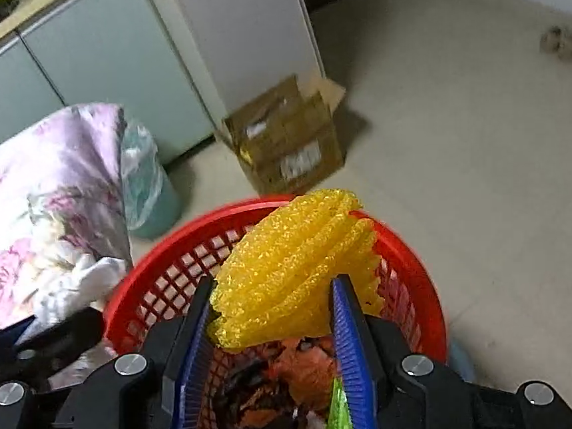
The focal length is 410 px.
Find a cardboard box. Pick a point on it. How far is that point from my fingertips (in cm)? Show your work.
Where the fingertips would meet: pixel (277, 302), depth ~ 12.9 cm
Cardboard box: pixel (284, 138), depth ~ 105.1 cm
Forward = object depth - fingertip depth = 105.1 - 12.9 = 92.2 cm
Right of the fingertips ~ 2.4 cm
Down from the fingertips ~ -16.7 cm
Straight-line distance = sqrt(forward**2 + right**2 + down**2) = sqrt(92.2**2 + 2.4**2 + (-16.7)**2) = 93.7 cm
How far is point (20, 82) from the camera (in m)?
0.994
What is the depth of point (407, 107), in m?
1.306
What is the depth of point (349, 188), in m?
1.148
